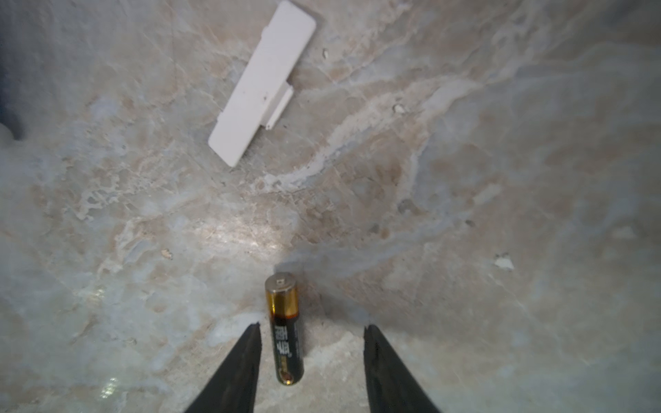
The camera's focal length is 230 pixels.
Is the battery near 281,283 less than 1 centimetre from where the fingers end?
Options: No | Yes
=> No
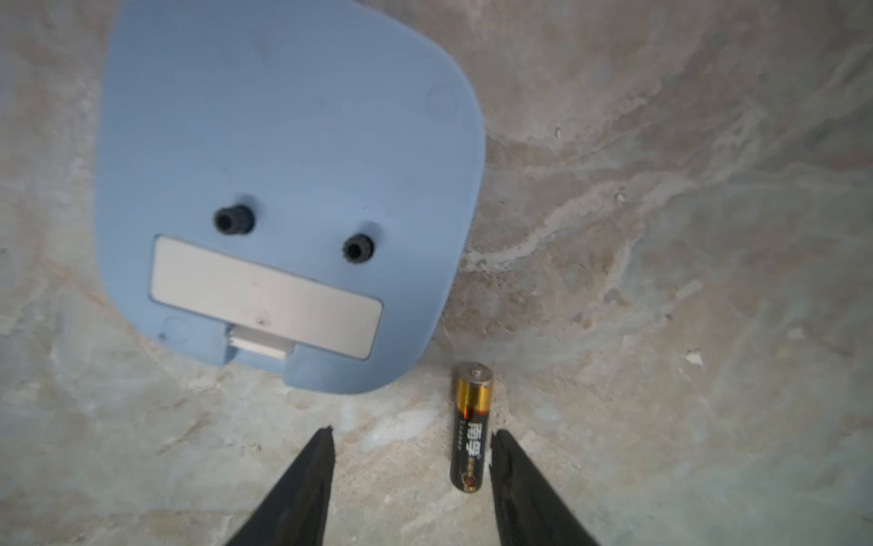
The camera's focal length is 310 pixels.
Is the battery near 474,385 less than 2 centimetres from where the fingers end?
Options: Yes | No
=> No
